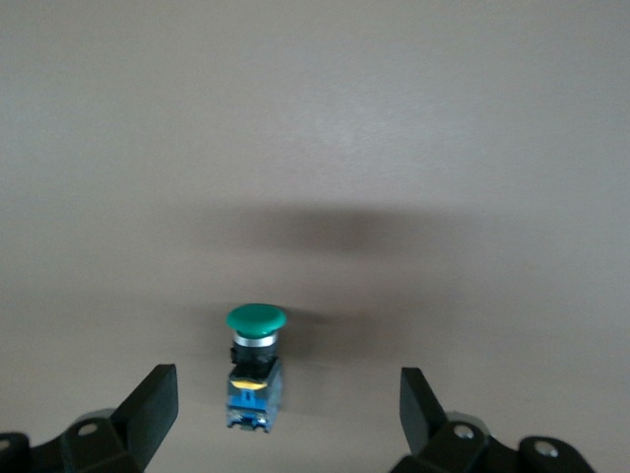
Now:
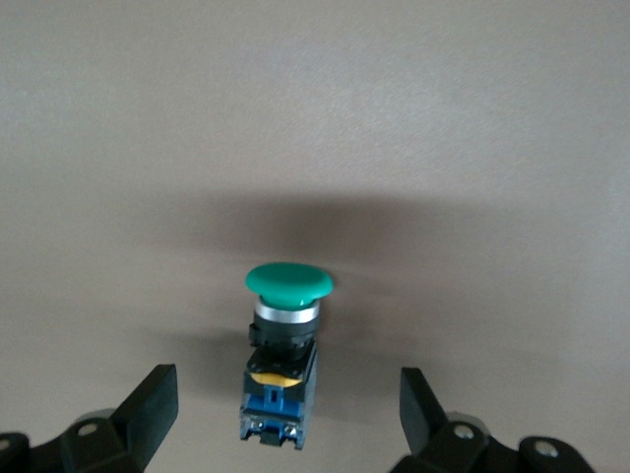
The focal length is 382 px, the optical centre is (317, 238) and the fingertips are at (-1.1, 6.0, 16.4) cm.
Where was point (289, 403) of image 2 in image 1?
[258, 400]
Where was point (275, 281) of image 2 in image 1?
[246, 320]
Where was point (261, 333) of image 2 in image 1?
[238, 354]
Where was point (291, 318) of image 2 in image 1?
[257, 343]
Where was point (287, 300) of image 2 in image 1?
[254, 332]
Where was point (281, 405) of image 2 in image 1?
[253, 402]
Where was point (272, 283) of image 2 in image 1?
[244, 321]
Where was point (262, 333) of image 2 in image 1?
[238, 354]
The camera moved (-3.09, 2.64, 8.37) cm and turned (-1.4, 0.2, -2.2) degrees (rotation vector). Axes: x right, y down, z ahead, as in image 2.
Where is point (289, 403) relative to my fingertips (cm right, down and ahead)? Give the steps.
In image 1: (258, 400)
Lens distortion: small
Corrected for the turn = (258, 400) rotated by (1.4, -0.2, 2.2) degrees = (251, 387)
Shift in x = 251 - 289 = -38 px
Pixels from centre = 251 - 317 = -66 px
Depth = (focal length · move right - pixels from centre · move ahead) / shift = (382 · (-3.09) - (-66) · 8.37) / (-38) = (-1180.38 - (-552.42)) / (-38) = -627.96 / (-38) = 16.5 cm
Right of the camera = (x - centre x) · depth / focal length = (289 - 317) · 16.5 / 382 = -1.2 cm
Down from the camera = (y - centre y) · depth / focal length = (403 - 238) · 16.5 / 382 = 7.1 cm
Offset = (right, down, depth) - fingertips = (-1.2, 7.1, 16.5) - (-1.1, 6.0, 16.4) = (-0.1, 1.1, 0.1) cm
Between the fingers? maybe
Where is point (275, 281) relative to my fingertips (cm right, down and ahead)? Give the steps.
In image 1: (246, 320)
Lens distortion: small
Corrected for the turn = (246, 320) rotated by (1.4, -0.2, 2.2) degrees = (242, 308)
Shift in x = 242 - 275 = -33 px
Pixels from centre = 242 - 317 = -75 px
Depth = (focal length · move right - pixels from centre · move ahead) / shift = (382 · (-3.09) - (-75) · 8.37) / (-33) = (-1180.38 - (-627.75)) / (-33) = -552.63 / (-33) = 16.7 cm
Right of the camera = (x - centre x) · depth / focal length = (275 - 317) · 16.7 / 382 = -1.8 cm
Down from the camera = (y - centre y) · depth / focal length = (281 - 238) · 16.7 / 382 = 1.9 cm
Offset = (right, down, depth) - fingertips = (-1.8, 1.9, 16.7) - (-1.1, 6.0, 16.4) = (-0.7, -4.1, 0.3) cm
Between the fingers? no
